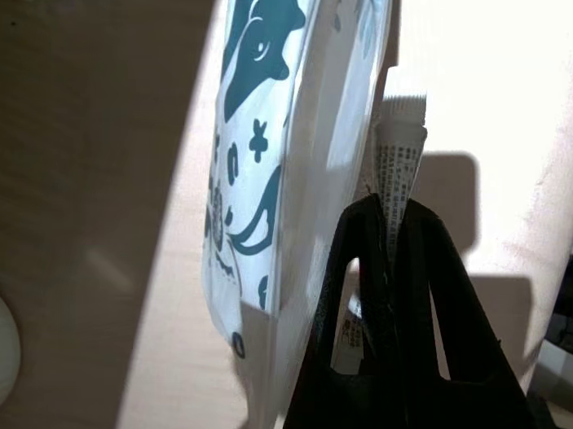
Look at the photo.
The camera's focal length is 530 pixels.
### Find the distance between the spot at (x=96, y=399) and the camera. (in cm) Just the number.
29.9

### Estimate the distance that separates the spot at (x=8, y=257) and the spot at (x=107, y=247). (in cm) Just the number.
5.9

### The spot at (x=522, y=116) closer than the spot at (x=41, y=281)? Answer yes or no.
yes

